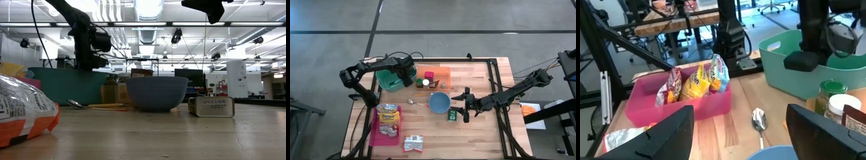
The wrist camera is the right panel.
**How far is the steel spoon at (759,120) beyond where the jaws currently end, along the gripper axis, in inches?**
11.5 inches

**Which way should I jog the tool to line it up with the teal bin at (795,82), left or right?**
right

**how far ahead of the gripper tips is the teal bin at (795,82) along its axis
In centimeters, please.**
37.1 centimeters

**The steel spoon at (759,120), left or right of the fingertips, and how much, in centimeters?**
right 6.3 centimeters

